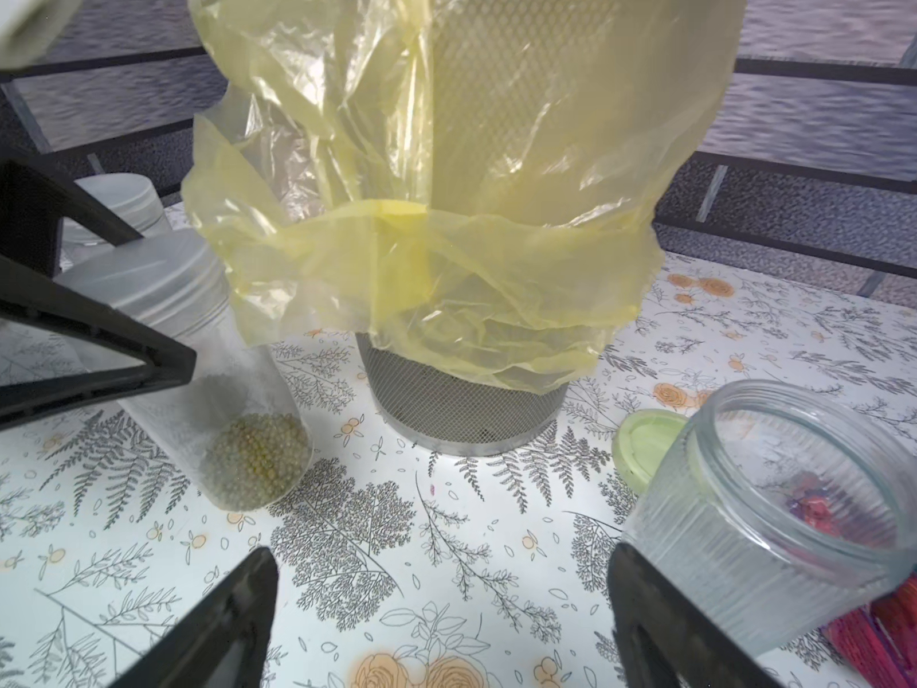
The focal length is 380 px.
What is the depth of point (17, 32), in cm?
10.7
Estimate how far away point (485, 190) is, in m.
0.147
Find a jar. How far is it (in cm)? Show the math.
Location: (227, 426)
Opposite edges: (126, 244), (261, 505)
Span in pixels = √((261 - 126)² + (505 - 244)²) = 294 px
Physical span ≈ 14.4 cm
Distance from the camera = focal length × physical span / span in pixels = 380 × 14.4 / 294 = 18.6 cm
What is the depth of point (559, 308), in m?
0.164
